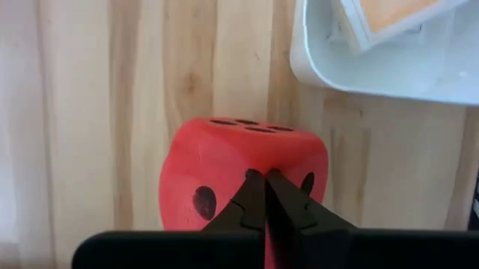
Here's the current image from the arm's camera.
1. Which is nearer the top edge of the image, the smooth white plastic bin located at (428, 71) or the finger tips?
the smooth white plastic bin located at (428, 71)
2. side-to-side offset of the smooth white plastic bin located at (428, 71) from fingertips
13.2 cm to the right
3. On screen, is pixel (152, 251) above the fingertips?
no
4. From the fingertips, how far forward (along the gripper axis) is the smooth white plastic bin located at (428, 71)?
9.3 cm
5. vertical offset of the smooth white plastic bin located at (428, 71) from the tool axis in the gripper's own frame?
4.0 cm up
